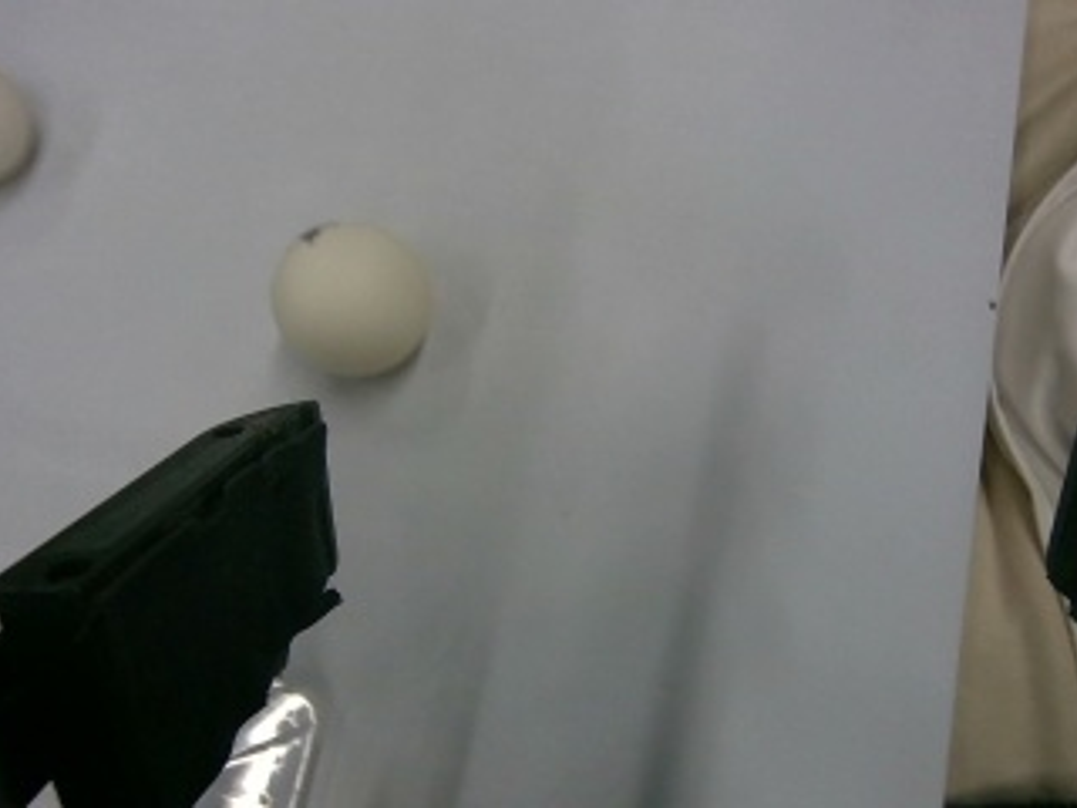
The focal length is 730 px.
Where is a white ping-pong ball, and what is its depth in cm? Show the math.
Pixel: (351, 284)
Edge pixels: (274, 301), (429, 301)
Size in the image = 429 - 274 = 155 px
Actual size ≈ 3.7 cm
Distance from the camera = focal length × actual size / size in the image = 730 × 3.7 / 155 = 17.4 cm
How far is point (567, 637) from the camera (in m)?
0.19
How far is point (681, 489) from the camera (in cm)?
20.1
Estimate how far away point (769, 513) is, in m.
0.20
